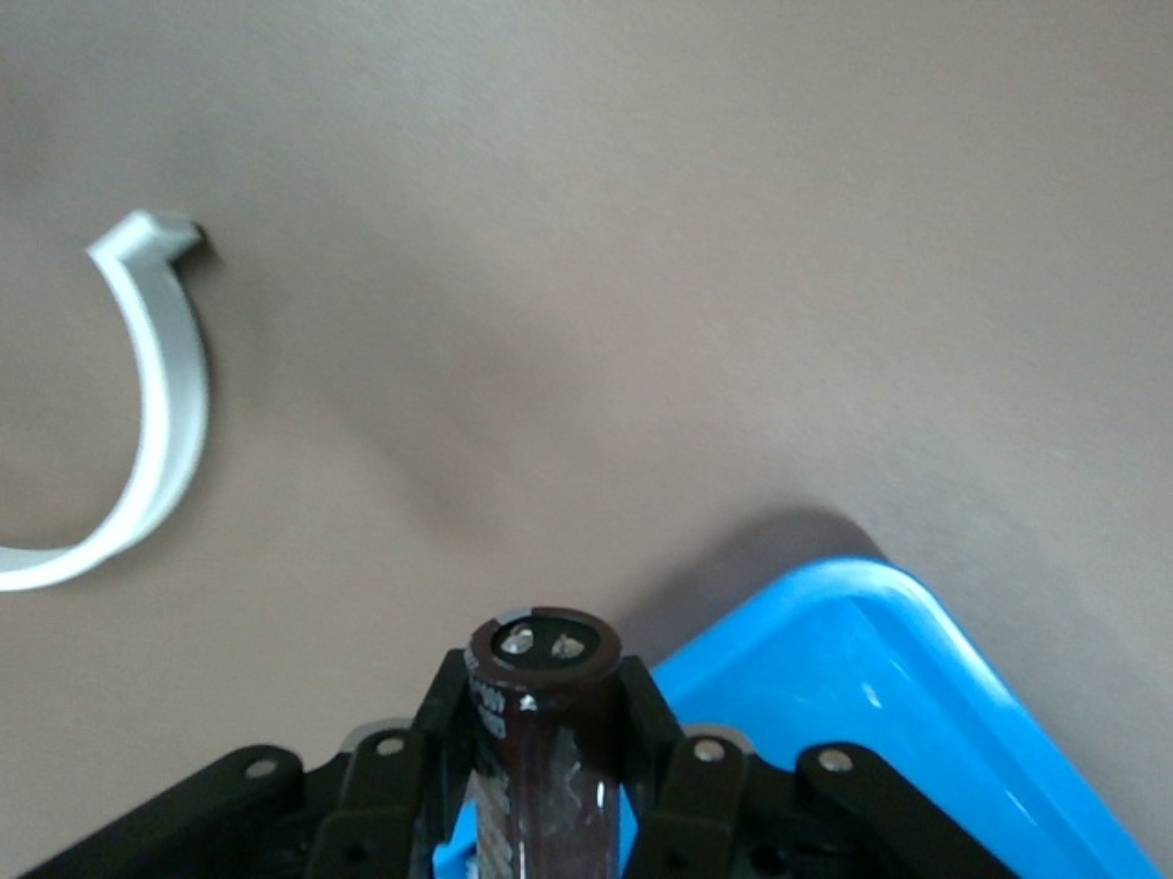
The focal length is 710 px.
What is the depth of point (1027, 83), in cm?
23.1
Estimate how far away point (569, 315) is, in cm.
25.6
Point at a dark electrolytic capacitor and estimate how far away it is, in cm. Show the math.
Position in the image: (543, 663)
Edge pixels: (481, 743), (620, 743)
Size in pixels = 620 - 481 = 139 px
Actual size: about 2.6 cm
Distance = focal length * actual size / size in pixels = 710 * 2.6 / 139 = 13.3 cm
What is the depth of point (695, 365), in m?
0.257
